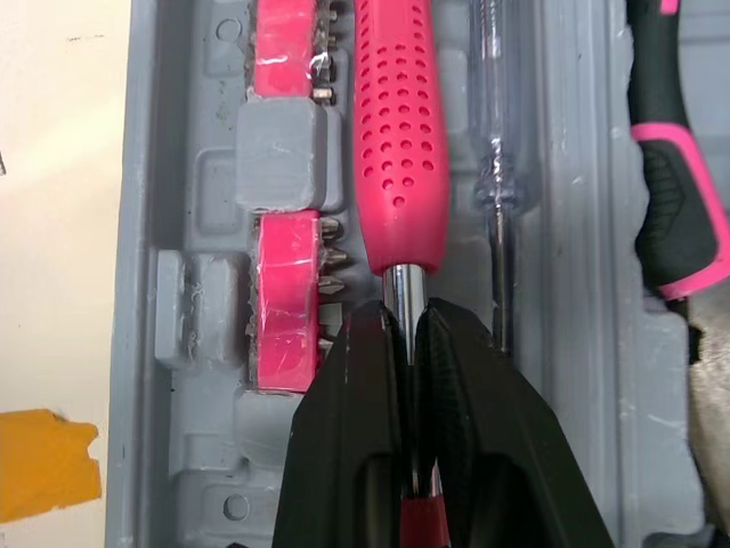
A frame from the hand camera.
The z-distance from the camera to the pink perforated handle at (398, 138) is 103 mm.
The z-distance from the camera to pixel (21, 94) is 154 mm.
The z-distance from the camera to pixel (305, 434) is 65 mm.
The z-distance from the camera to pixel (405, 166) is 103 mm.
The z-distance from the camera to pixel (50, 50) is 152 mm.
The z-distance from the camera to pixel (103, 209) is 146 mm.
